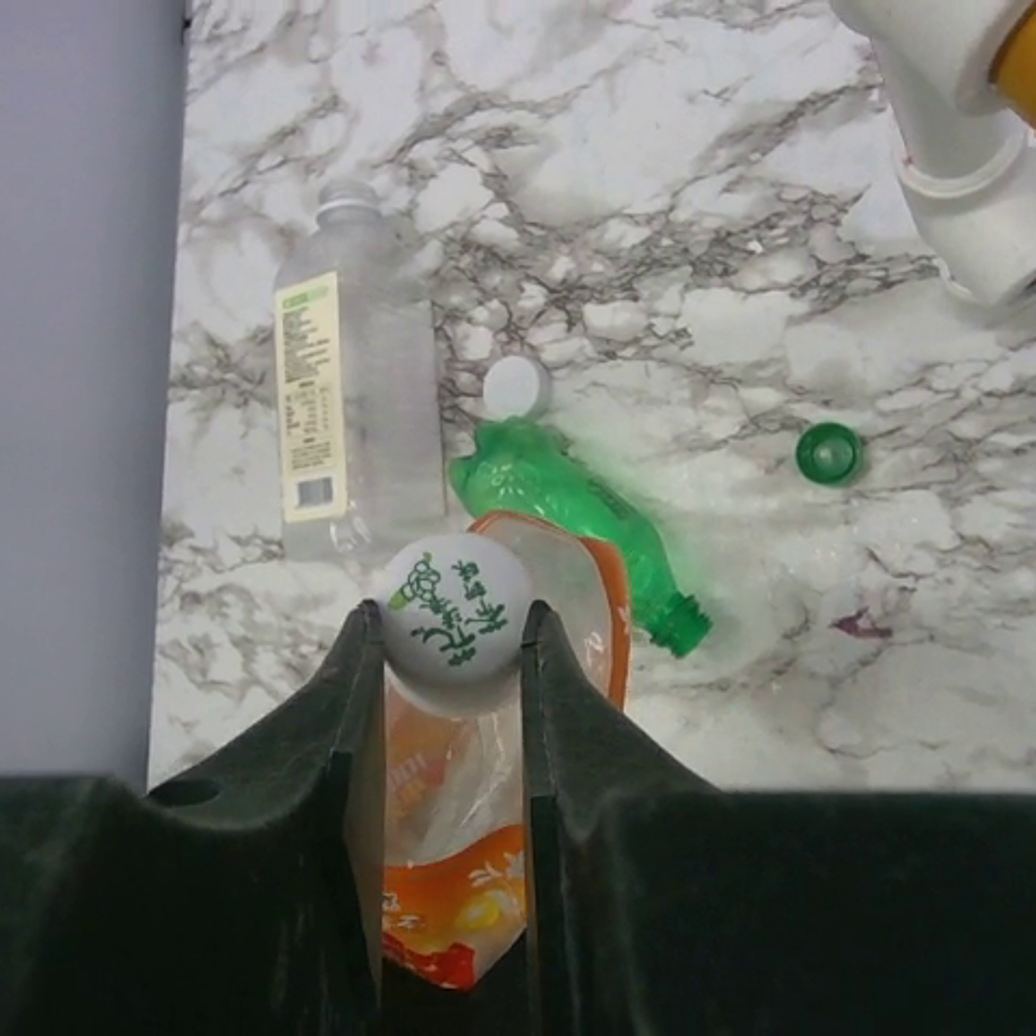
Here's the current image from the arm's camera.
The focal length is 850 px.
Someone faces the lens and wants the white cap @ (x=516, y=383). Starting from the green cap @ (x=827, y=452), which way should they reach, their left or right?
right

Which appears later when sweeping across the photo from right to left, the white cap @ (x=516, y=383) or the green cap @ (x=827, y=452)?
the white cap

